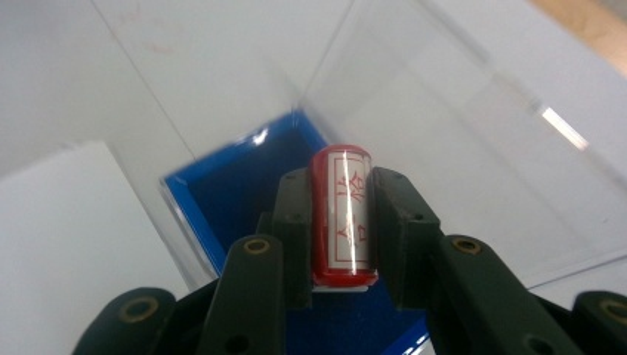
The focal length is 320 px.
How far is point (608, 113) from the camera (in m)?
0.23
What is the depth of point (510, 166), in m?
0.20
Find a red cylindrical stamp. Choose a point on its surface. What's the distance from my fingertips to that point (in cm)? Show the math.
Where the fingertips would meet: at (338, 195), depth ≈ 11.2 cm
Red cylindrical stamp: at (340, 166), depth ≈ 9.4 cm
Ahead = object depth − fingertip depth = 9.4 − 11.2 = -1.8 cm
Right of the fingertips ≈ -0.1 cm
Down from the fingertips ≈ -1.0 cm
Total distance = √(ahead² + right² + down²) = √((-1.8)² + (-0.1)² + (-1.0)²) = 2.1 cm
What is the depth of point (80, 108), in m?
0.19
